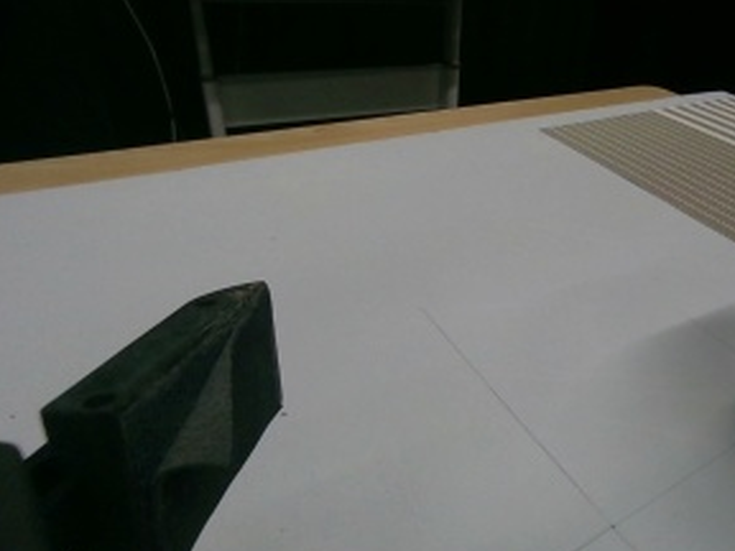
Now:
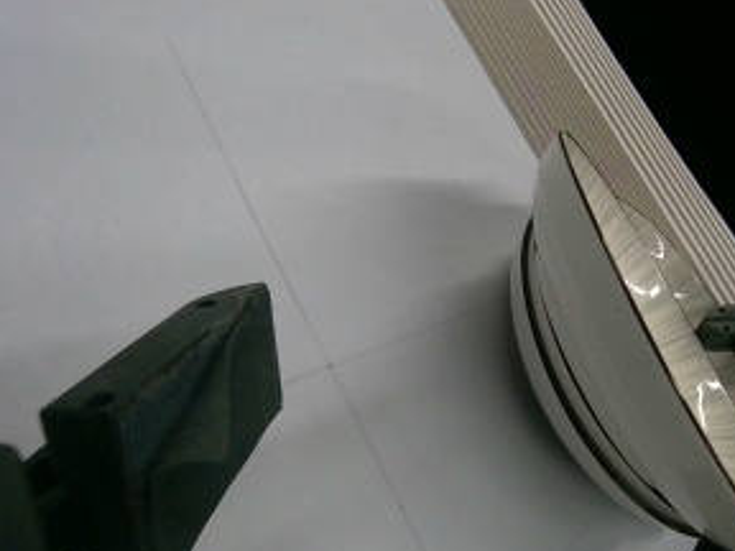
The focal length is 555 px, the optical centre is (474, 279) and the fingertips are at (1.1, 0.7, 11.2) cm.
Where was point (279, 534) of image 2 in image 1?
out of view
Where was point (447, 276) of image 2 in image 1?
[709, 406]
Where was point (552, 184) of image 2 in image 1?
out of view
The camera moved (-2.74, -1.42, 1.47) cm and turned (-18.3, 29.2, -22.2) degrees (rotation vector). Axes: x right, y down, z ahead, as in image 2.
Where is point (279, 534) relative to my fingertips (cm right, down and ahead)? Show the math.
Same point in image 1: out of view, so can't triangulate
Depth ≈ 14.7 cm
Right of the camera = (x − centre x) × depth ÷ focal length = (279 − 474) × 14.7 ÷ 555 = -5.2 cm
Down from the camera = (y − centre y) × depth ÷ focal length = (534 − 279) × 14.7 ÷ 555 = 6.8 cm
From the fingertips = (right, down, depth) − fingertips = (-5.2, 6.8, 14.7) − (1.1, 0.7, 11.2) = (-6.3, 6.1, 3.5) cm
Between the fingers? no
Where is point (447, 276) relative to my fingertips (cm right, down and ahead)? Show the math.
Same point in image 1: (709, 406)
Lens distortion: small
Corrected for the turn = (709, 406) rotated by (18.3, -29.2, 22.2) degrees = (389, 244)
Disparity in x = 389 − 447 = -58 px
Pixels from centre = 389 − 474 = -85 px
Depth = (focal length × move right − pixels from centre × move ahead) ÷ disparity = (555 × (-2.74) − (-85) × 1.47) ÷ (-58) = (-1520.7 − (-124.95)) ÷ (-58) = -1395.75 ÷ (-58) = 24.1 cm
Right of the camera = (x − centre x) × depth ÷ focal length = (447 − 474) × 24.1 ÷ 555 = -1.2 cm
Down from the camera = (y − centre y) × depth ÷ focal length = (276 − 279) × 24.1 ÷ 555 = -0.1 cm
From the fingertips = (right, down, depth) − fingertips = (-1.2, -0.1, 24.1) − (1.1, 0.7, 11.2) = (-2.3, -0.8, 12.9) cm
Between the fingers? no
